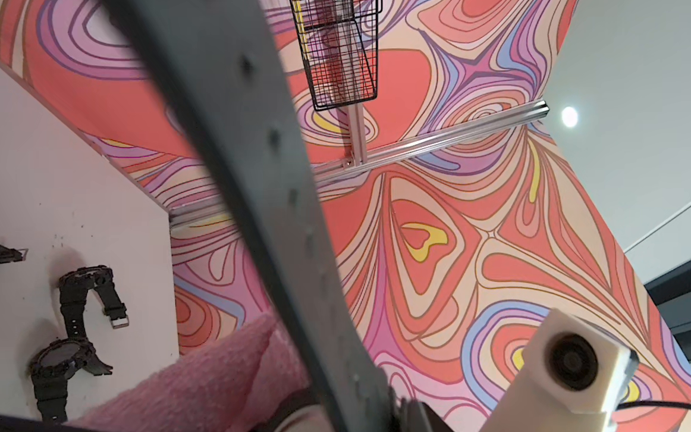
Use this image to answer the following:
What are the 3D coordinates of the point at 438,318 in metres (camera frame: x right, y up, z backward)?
(0.194, -0.195, -0.815)

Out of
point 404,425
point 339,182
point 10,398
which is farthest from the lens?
point 339,182

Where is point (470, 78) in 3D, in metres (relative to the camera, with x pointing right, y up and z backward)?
(0.281, 0.286, -0.856)

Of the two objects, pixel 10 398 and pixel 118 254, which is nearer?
pixel 10 398

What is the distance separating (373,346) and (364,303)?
8.3 cm

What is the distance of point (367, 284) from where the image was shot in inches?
33.89

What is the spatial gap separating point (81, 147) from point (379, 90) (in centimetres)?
52.1

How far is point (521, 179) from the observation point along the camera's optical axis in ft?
3.019

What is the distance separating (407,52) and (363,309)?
490 mm

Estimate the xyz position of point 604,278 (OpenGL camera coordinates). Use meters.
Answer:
(0.547, -0.122, -0.802)

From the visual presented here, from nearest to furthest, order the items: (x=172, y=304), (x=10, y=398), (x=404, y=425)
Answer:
(x=404, y=425), (x=10, y=398), (x=172, y=304)

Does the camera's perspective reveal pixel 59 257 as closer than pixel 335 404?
No

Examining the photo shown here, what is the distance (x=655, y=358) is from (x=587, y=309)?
5.48 inches

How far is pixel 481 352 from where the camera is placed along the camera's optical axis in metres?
0.779

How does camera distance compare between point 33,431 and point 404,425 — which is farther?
point 33,431

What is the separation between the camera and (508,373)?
758 millimetres

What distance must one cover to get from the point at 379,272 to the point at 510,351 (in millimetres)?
301

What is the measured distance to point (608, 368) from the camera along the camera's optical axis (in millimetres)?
155

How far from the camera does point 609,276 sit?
31.53 inches

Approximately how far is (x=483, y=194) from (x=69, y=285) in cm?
78.0

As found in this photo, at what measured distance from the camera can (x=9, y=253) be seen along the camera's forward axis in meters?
0.440

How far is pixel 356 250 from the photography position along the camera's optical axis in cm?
89.6

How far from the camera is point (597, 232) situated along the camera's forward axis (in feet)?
2.769
